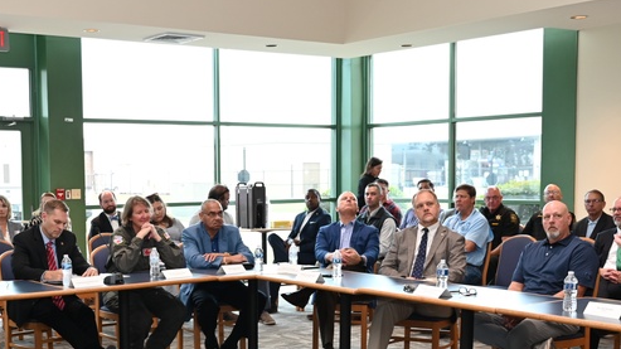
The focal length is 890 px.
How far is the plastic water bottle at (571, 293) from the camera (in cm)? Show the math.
Opposite edges: (571, 270), (569, 316)
Physical size ≈ 25.1 cm
Size in the image = √((571 - 569)² + (316 - 270)²) = 46 px
Depth = focal length · physical size / size in the image = 890 · 25.1 / 46 = 485.6 cm
